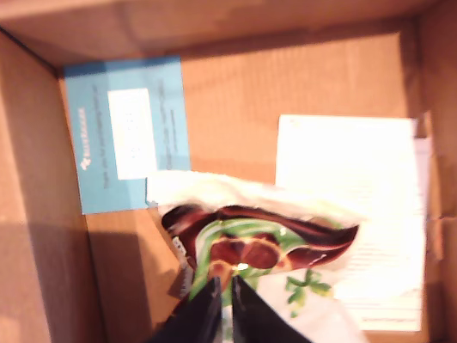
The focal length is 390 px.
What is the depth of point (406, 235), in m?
0.228
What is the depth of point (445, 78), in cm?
20.1
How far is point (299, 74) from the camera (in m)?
0.217
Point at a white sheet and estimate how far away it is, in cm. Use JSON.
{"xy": [379, 199], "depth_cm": 22.6}
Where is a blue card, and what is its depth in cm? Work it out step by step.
Position in the image: (128, 131)
Endpoints: (121, 60), (136, 208)
Size in the image = √((136 - 121)² + (208 - 60)²) = 149 px
True size ≈ 8.2 cm
Distance from the camera = focal length × true size / size in the image = 390 × 8.2 / 149 = 21.5 cm
